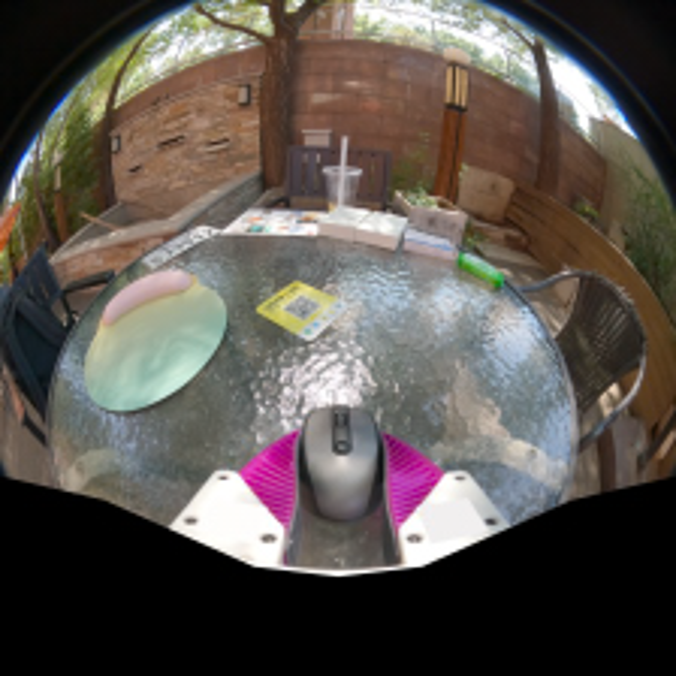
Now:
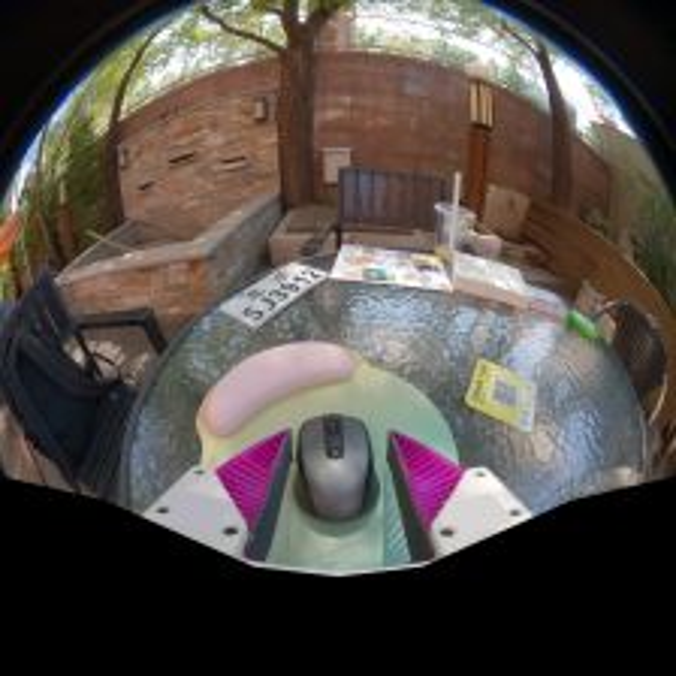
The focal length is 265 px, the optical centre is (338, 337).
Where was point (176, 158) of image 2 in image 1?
[165, 141]
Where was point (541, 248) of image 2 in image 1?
[523, 232]
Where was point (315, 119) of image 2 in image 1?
[297, 102]
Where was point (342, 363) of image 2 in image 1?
[178, 281]
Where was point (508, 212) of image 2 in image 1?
[490, 195]
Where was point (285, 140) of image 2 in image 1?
[266, 122]
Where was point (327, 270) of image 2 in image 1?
[222, 228]
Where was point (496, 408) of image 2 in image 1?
[282, 317]
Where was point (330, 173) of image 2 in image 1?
hidden
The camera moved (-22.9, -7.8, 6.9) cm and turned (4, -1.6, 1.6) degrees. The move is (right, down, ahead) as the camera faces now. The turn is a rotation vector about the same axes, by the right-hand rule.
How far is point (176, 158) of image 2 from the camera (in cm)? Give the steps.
Match in image 1: (165, 141)
Lens distortion: too large to triangulate
Estimated depth: about 224.8 cm
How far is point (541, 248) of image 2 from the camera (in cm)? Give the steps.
Match in image 1: (523, 232)
Lens distortion: too large to triangulate
Estimated depth: about 248.9 cm
